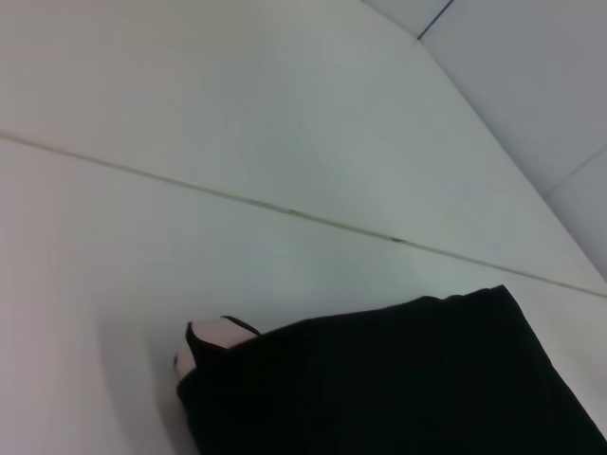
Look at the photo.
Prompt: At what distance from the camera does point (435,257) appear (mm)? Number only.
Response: 473

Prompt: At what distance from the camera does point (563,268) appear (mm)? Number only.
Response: 694

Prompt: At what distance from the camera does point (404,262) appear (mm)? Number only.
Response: 429

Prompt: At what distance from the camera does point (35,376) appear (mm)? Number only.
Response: 194

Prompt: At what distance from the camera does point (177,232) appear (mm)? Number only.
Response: 287

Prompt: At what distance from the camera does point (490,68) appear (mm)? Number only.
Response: 960

